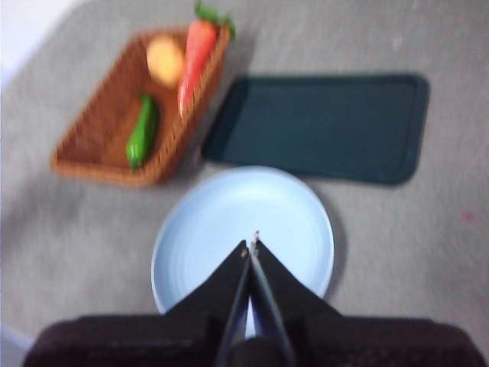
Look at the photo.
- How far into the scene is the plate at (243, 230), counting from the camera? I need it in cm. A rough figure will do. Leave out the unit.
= 40
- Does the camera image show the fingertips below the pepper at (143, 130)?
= yes
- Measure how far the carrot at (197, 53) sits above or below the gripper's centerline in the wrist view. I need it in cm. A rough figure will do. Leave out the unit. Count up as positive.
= 6
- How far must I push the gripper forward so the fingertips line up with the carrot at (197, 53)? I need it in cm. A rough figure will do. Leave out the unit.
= 42
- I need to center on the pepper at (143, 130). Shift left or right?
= left
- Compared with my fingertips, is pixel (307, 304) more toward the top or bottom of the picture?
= bottom
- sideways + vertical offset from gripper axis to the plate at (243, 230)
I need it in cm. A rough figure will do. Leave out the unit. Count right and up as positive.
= [-1, -12]
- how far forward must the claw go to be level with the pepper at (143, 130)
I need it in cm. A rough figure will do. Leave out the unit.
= 37
